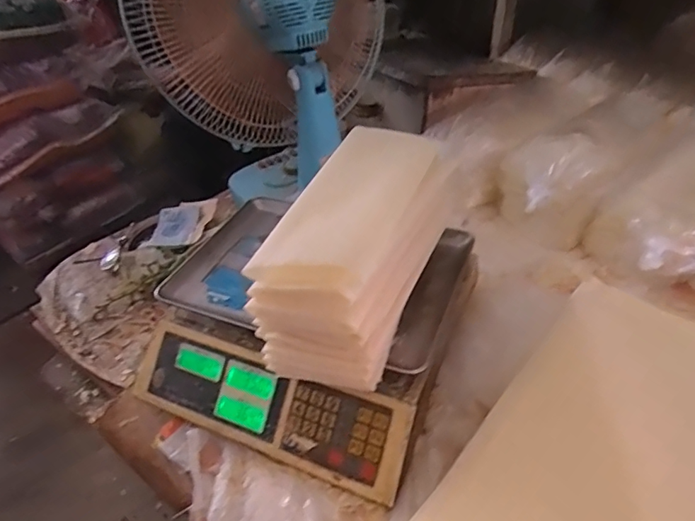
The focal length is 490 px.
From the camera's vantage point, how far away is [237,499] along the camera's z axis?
0.496 meters

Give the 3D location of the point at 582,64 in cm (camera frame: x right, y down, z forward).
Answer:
(43.7, -36.3, 90.6)

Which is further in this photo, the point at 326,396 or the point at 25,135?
the point at 25,135

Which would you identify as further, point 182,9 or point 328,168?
point 182,9

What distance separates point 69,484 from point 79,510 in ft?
0.195

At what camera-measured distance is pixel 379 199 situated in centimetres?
43.8

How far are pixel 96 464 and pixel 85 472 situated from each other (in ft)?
0.085

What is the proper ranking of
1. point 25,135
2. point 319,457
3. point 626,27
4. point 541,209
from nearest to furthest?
1. point 319,457
2. point 541,209
3. point 626,27
4. point 25,135

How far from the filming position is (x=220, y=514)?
48.6 cm

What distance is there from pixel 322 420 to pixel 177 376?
7.44 inches

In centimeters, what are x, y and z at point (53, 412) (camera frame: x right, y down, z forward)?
(-69.9, 36.1, 116.1)

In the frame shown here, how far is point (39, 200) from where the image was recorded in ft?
4.586

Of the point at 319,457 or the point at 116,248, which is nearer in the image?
the point at 319,457

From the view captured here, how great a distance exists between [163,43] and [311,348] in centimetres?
53.5

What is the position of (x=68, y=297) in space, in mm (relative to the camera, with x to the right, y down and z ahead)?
(-443, 59, 775)

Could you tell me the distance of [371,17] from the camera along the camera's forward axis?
32.98 inches

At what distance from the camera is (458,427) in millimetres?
537

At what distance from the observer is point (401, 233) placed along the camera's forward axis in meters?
0.455

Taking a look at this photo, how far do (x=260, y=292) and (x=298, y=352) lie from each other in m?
0.071

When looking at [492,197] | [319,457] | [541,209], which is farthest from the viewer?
[492,197]

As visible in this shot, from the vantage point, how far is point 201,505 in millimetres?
501

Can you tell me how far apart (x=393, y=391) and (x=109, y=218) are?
1.407 m

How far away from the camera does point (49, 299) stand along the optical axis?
2.580ft
